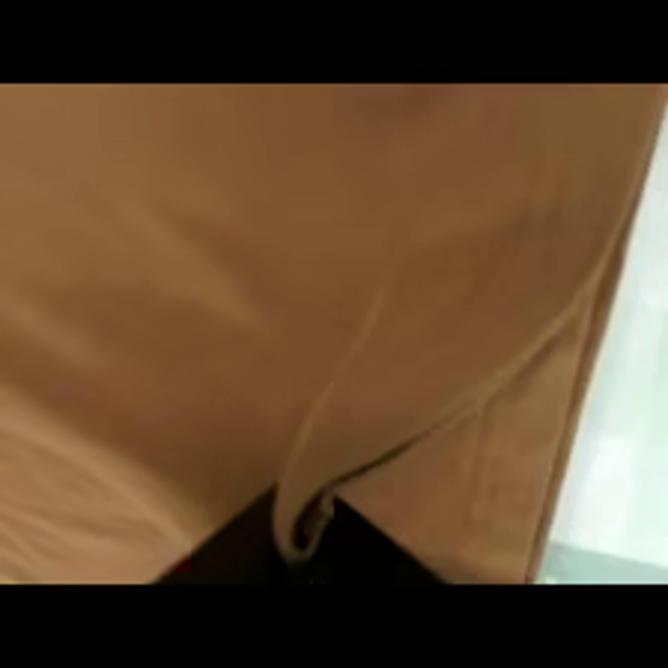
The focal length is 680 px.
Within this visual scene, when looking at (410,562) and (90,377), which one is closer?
(410,562)

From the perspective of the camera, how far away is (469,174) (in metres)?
0.190

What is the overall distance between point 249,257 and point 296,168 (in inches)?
1.23

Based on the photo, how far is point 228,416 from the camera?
0.229 m

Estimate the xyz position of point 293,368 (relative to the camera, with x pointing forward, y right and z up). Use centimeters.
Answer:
(22.1, 0.1, 0.1)

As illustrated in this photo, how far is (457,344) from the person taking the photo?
0.675ft

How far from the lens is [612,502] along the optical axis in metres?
0.213

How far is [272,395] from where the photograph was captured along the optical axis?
22.4 cm

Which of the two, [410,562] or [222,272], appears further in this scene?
[222,272]

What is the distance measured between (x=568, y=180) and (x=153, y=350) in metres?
0.137

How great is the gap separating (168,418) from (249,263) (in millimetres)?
61

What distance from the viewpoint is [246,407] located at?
8.93 inches

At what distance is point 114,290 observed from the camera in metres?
0.229

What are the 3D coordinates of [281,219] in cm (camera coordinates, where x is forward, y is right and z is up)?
(21.0, -0.3, 4.7)

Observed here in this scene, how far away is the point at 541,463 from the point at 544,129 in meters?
0.099

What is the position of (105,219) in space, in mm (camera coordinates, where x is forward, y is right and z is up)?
(224, -60, 50)

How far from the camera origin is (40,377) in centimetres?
24.0

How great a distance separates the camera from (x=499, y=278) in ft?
0.646

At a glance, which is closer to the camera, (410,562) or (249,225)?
(410,562)

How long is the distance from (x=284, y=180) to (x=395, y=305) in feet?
0.166

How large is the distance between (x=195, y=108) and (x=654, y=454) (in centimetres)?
17.0
